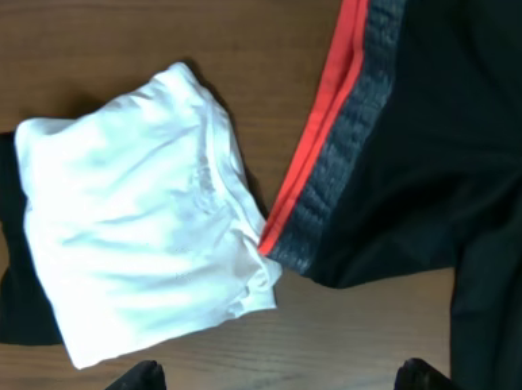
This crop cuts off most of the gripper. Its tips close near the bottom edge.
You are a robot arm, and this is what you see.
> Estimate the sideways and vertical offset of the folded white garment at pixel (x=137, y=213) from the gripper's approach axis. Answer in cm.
12.2 to the left and 8.2 down
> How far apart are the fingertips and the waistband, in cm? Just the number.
35.2
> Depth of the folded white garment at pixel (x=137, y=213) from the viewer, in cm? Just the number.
37.2
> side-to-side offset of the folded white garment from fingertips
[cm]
12.2 to the left
